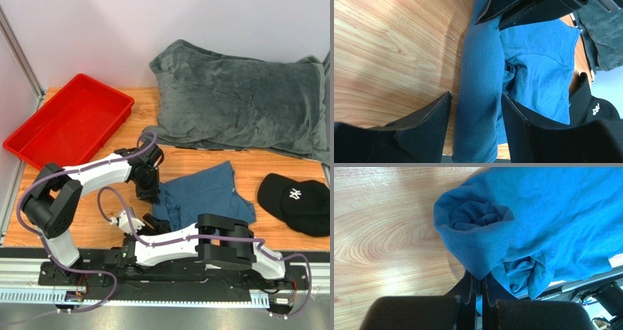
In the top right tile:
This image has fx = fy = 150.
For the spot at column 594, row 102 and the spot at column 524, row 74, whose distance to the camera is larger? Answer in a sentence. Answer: The spot at column 594, row 102 is further away.
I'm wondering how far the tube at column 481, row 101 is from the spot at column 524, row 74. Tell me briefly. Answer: roughly 96 mm
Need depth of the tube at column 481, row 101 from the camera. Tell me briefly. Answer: Close to 137 mm.
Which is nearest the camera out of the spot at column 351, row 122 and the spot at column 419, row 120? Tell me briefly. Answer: The spot at column 419, row 120.
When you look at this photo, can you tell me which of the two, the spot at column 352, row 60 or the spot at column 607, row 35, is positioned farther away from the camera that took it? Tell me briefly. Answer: The spot at column 607, row 35, by depth.
